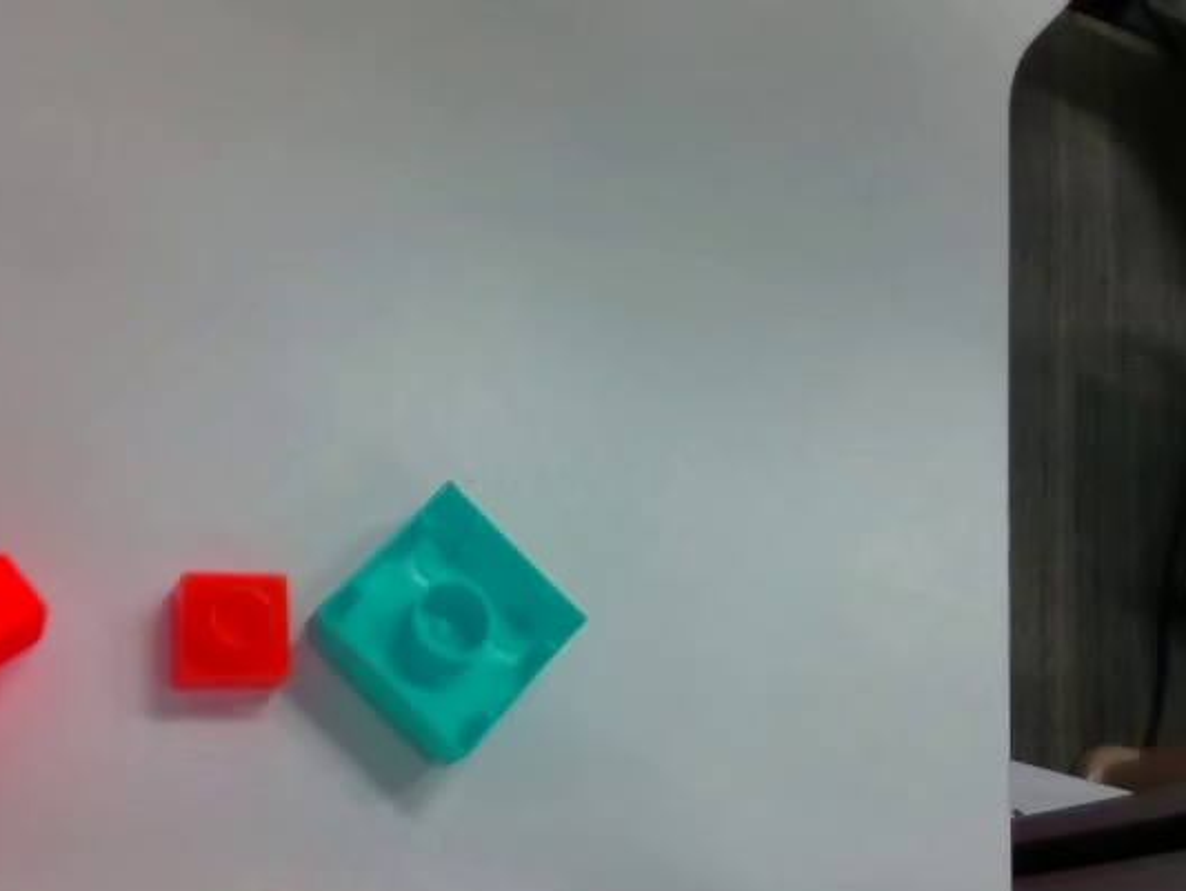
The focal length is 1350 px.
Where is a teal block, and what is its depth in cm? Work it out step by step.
Position in the image: (447, 623)
Endpoints: (372, 703), (521, 553)
Size in pixels = sqrt((521 - 372)^2 + (703 - 553)^2) = 211 px
Actual size ≈ 3.4 cm
Distance = focal length * actual size / size in pixels = 1350 * 3.4 / 211 = 21.8 cm
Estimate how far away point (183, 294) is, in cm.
22.4
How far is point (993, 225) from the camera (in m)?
0.302
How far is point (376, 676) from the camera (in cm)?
20.7
